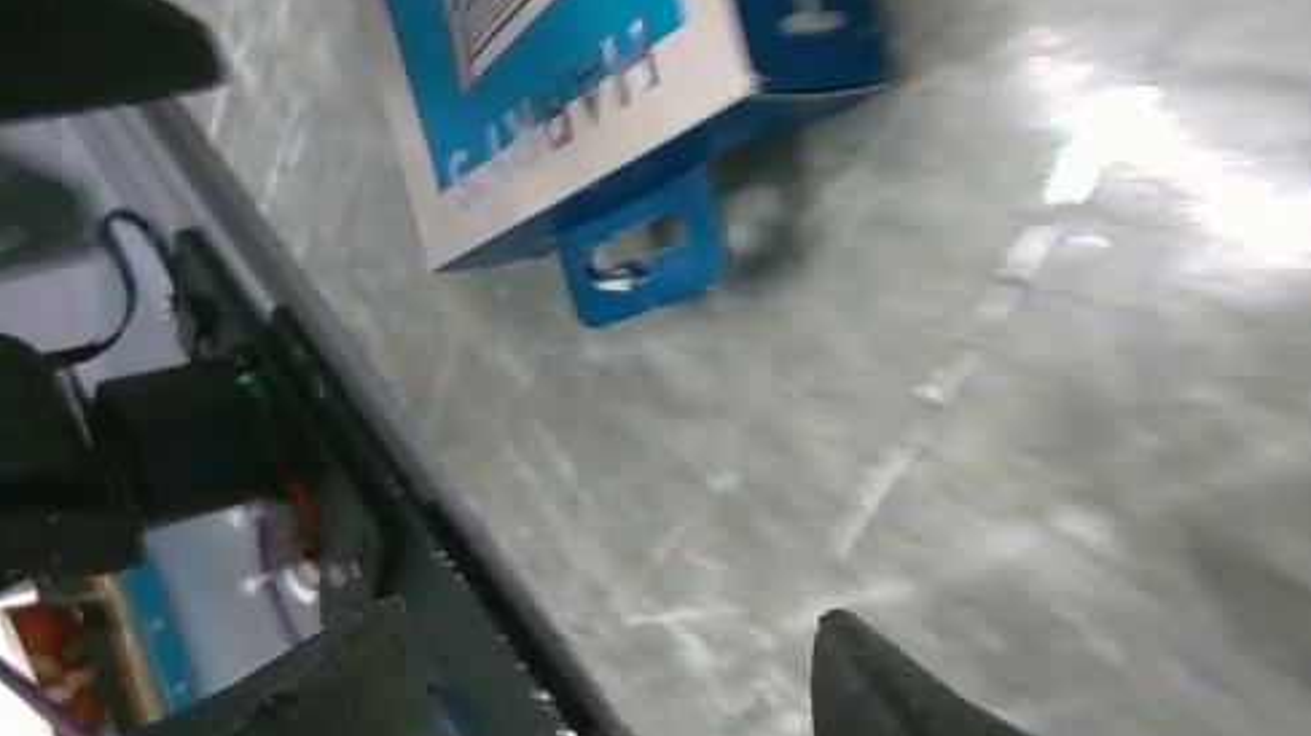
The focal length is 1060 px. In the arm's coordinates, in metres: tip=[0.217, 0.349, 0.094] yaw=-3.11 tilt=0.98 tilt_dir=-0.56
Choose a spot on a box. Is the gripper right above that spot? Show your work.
Box: at (586, 28)
Going straight down, the gripper lands at: (948, 495)
Gap right in the picture ~ -0.058 m
Gap up in the picture ~ 0.080 m
Picture right, in the arm's axes = (cos(yaw), sin(yaw)) = (cos(-3.11), sin(-3.11)) = (-1.000, -0.032)
Picture up, in the arm's axes = (-sin(yaw), cos(yaw)) = (0.032, -1.000)
Move = gap right * picture right + gap up * picture up = -0.058 * (-1.000, -0.032) + 0.080 * (0.032, -1.000) = (0.061, -0.078) m
New position = tip + move = (0.217, 0.349) + (0.061, -0.078) = (0.278, 0.271) m
Distance to move = sqrt(0.061**2 + (-0.078)**2) = 0.099 m
Lined up (within 0.02 m)? 0.099 >= 0.02, so no
